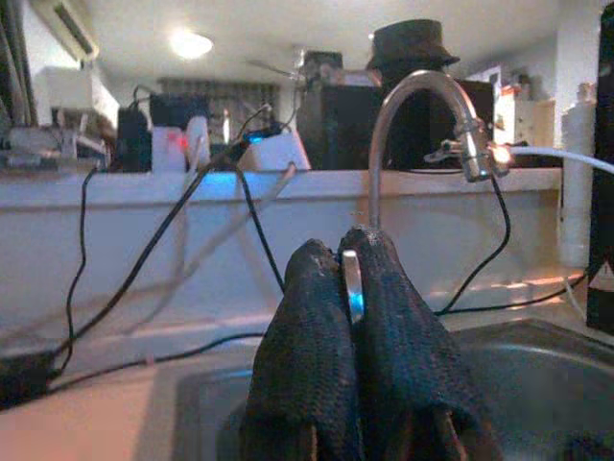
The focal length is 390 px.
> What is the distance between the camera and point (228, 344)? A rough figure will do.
about 51 cm
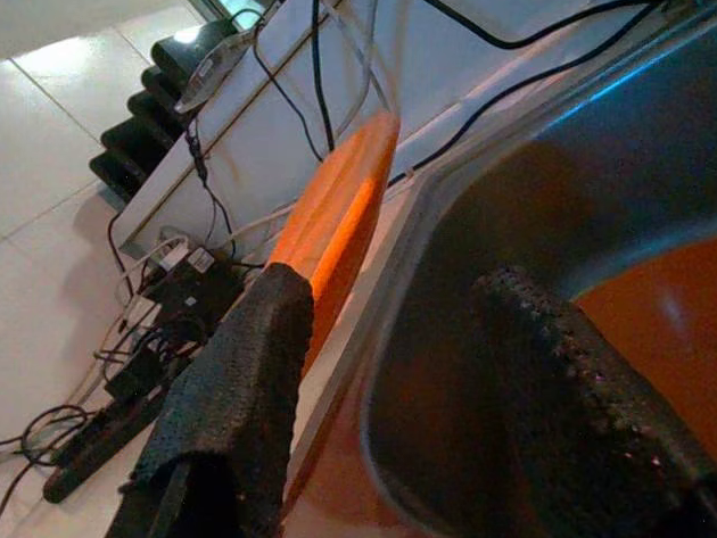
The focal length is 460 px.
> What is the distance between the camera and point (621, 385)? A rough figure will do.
about 6 cm
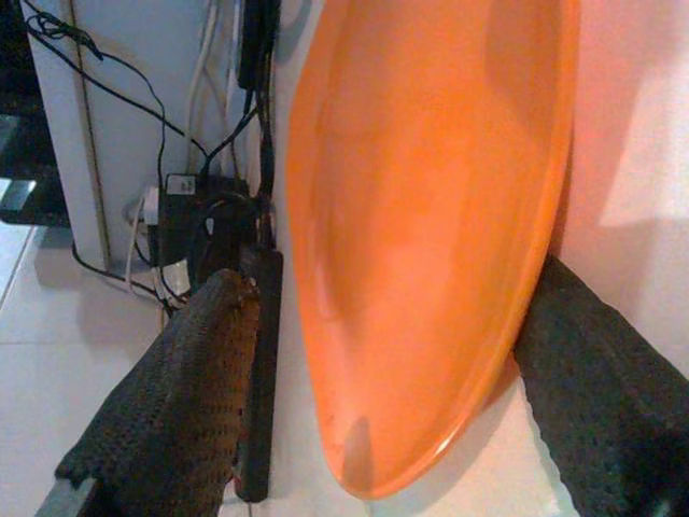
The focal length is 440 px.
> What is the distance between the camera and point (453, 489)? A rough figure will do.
about 13 cm
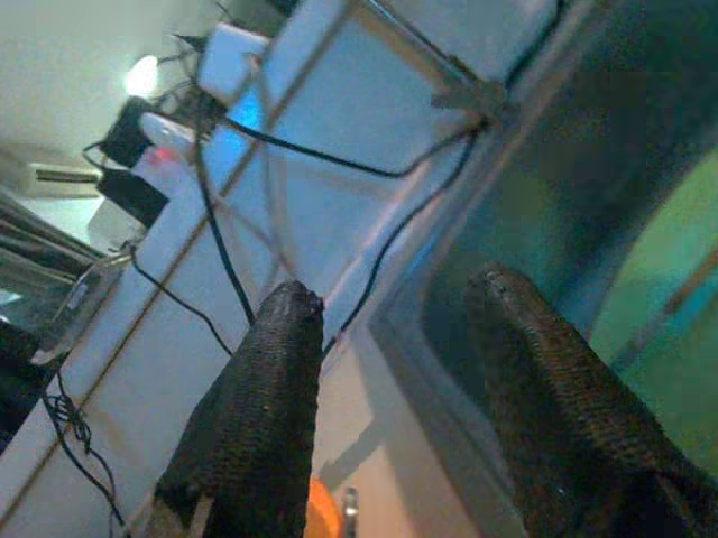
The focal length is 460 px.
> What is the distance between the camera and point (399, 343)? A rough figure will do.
about 38 cm
